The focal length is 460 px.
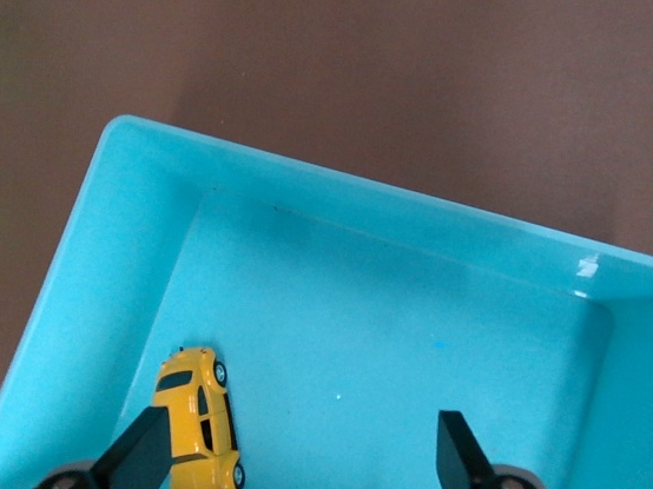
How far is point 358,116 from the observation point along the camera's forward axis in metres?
0.335

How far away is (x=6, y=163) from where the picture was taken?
1.376 ft

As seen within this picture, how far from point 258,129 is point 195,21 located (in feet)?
0.399

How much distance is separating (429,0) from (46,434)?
39.2 centimetres

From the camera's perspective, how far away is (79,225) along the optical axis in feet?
0.833

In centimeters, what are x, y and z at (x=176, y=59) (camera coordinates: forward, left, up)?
(38.9, 12.7, 15.6)

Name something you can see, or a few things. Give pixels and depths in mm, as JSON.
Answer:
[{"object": "car", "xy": [202, 425], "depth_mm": 290}]

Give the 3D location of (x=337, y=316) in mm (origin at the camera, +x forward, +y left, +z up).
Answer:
(311, -8, -49)

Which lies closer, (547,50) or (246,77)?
(547,50)

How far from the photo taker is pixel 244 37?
14.76 inches

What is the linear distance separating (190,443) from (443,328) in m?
0.176

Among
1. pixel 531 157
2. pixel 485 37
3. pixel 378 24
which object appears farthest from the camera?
pixel 378 24

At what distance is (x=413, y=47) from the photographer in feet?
1.096

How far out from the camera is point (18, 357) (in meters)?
0.246

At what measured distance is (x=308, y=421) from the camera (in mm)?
304

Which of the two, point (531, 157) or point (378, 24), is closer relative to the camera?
point (531, 157)

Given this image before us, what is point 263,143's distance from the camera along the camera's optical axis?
35.2cm

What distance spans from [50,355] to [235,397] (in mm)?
119
